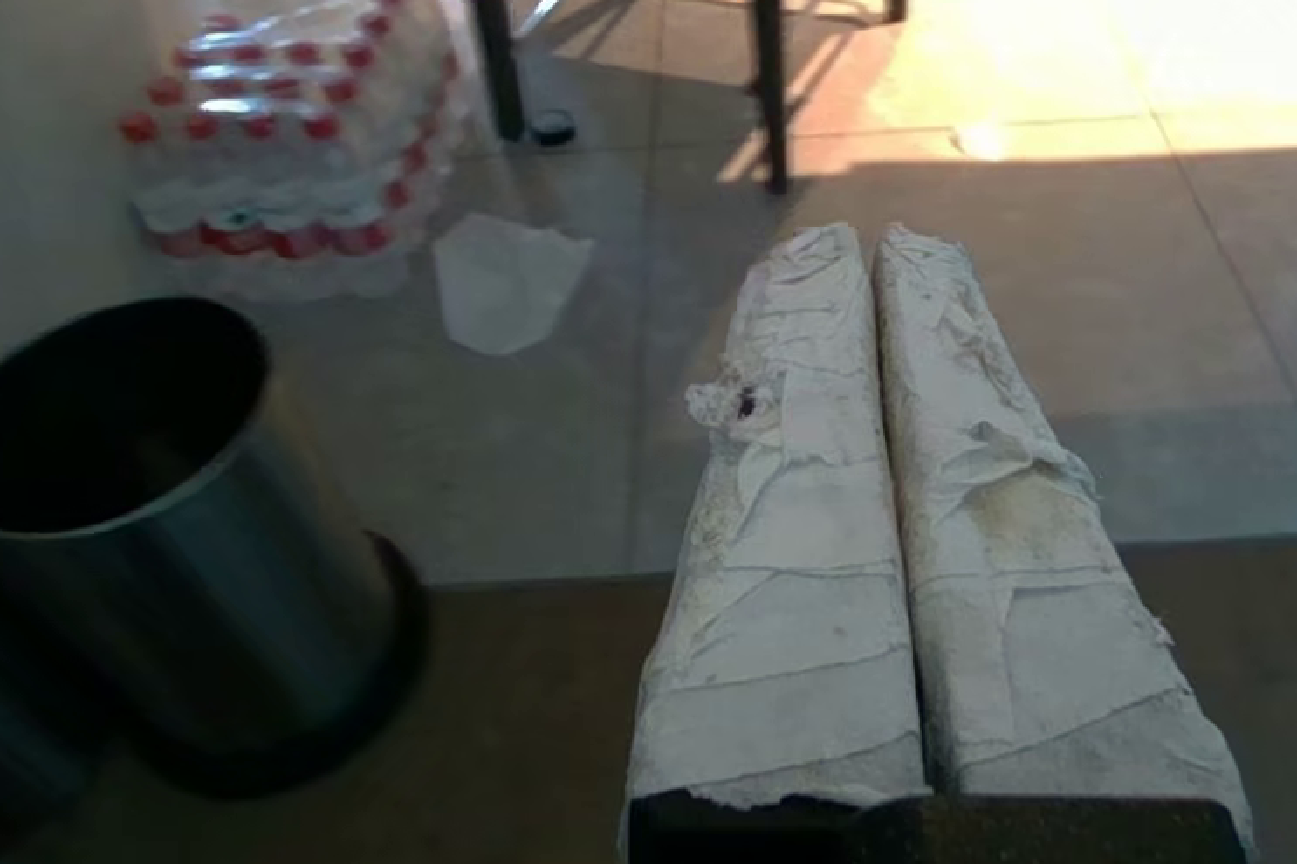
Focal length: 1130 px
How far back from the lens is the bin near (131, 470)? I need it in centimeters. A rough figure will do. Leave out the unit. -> 81
